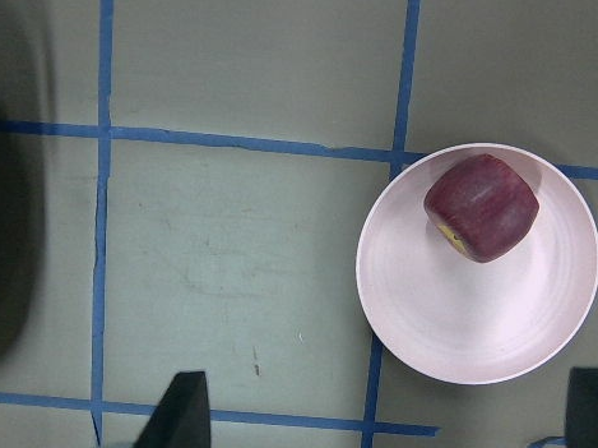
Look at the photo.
Input: Which is it in the photo: is the apple up or down from the bowl near column 464, row 321?
Output: up
Input: On which side of the gripper does the apple appear in the picture, right or left?
Output: right
Input: From the camera's view, does the gripper sit left or right of the bowl near column 464, row 321?
Output: left
